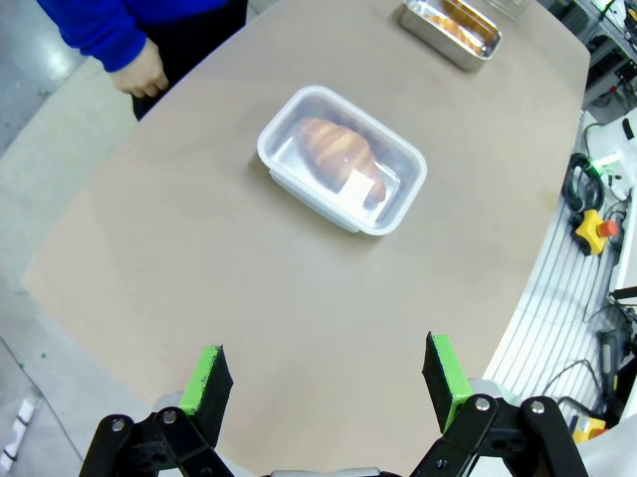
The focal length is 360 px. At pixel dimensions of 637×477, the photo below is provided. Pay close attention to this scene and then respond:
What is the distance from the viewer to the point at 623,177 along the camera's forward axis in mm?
725

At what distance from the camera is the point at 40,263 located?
1.253 ft

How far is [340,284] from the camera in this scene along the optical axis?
0.447m

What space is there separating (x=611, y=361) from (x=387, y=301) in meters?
0.650

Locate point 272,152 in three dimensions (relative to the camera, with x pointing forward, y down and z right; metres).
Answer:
(0.446, -0.116, -0.058)

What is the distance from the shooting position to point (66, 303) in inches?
14.98

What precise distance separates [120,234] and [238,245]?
0.154m

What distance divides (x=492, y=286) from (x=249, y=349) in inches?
13.73

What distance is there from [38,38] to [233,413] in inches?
88.32

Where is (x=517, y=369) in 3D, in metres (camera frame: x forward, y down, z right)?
(0.621, 0.251, 0.398)

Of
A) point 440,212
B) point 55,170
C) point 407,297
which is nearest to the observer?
point 407,297

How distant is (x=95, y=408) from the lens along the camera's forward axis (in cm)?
111.0

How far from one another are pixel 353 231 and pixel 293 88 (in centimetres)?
22.7

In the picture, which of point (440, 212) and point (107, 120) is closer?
point (440, 212)

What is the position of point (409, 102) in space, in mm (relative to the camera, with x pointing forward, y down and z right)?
(522, -220, 141)

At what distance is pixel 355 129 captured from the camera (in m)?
0.453

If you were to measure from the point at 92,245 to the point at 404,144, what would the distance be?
1.375ft

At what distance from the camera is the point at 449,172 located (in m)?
0.509

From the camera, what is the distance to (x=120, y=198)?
419 millimetres

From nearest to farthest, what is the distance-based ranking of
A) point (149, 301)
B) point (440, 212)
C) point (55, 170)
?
point (149, 301), point (440, 212), point (55, 170)

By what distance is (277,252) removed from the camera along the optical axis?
44.1cm

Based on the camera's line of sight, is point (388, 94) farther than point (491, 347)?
Yes

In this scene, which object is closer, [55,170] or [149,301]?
[149,301]
